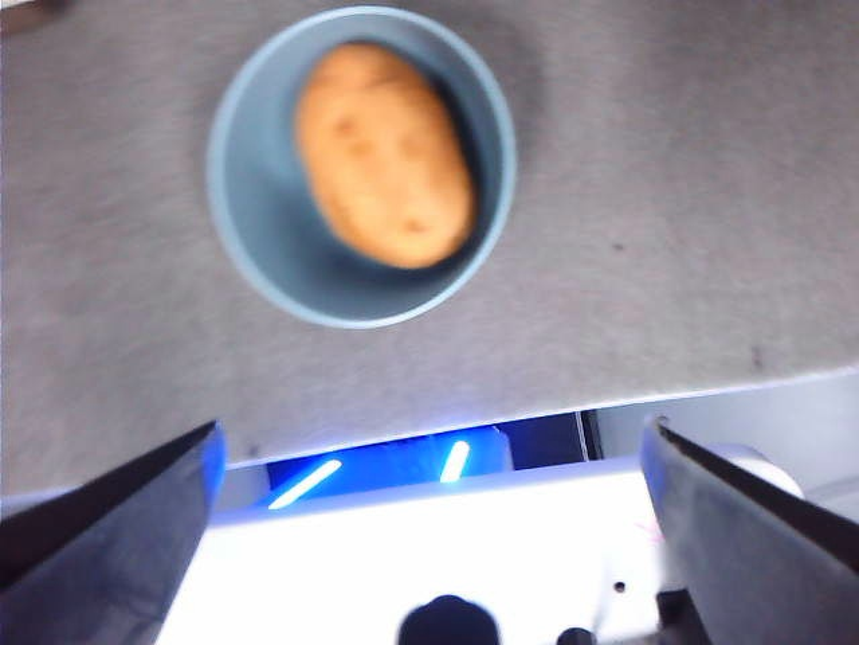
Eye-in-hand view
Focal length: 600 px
Robot self-check: advance 9 inches in gripper direction; still short of the bowl at pixel [269, 199]?
=> No
Should the end effector go left or right so it's aligned with the bowl at pixel [269, 199]? Use a full sentence.
=> To line up with the bowl at pixel [269, 199], the gripper must shift left.
